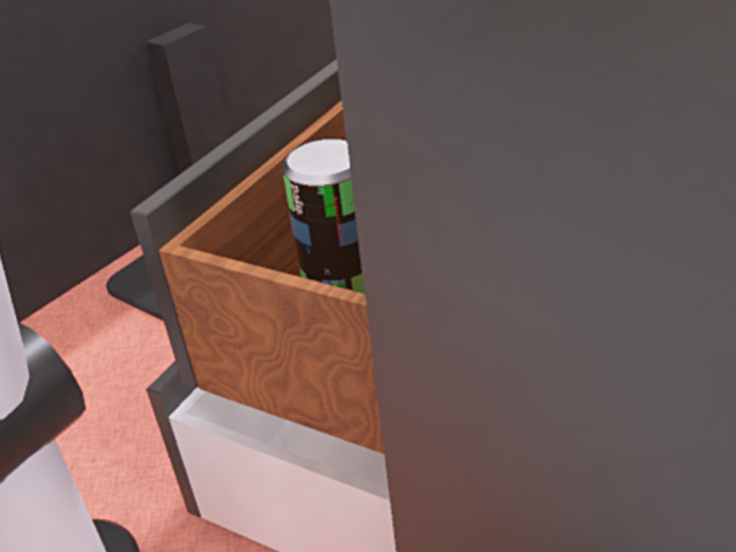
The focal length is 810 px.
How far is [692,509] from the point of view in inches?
13.76

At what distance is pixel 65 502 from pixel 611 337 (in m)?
0.38

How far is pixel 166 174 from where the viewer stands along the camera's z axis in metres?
0.84

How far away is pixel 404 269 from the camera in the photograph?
350mm

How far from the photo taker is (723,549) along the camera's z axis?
13.94 inches

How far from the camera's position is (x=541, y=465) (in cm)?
38.0

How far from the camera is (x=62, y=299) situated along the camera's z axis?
3.016 ft

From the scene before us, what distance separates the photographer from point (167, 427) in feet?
1.91

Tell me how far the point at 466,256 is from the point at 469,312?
0.03 metres

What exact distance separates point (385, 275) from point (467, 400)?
7.3 centimetres

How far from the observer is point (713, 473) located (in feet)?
1.09

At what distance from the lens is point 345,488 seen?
0.52 meters

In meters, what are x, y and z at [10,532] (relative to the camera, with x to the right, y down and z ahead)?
(-0.221, 0.158, 0.512)

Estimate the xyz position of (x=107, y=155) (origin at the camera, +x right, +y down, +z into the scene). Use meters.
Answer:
(-0.249, -0.115, 0.770)

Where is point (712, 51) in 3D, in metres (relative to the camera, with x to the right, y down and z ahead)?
(0.103, -0.067, 0.236)
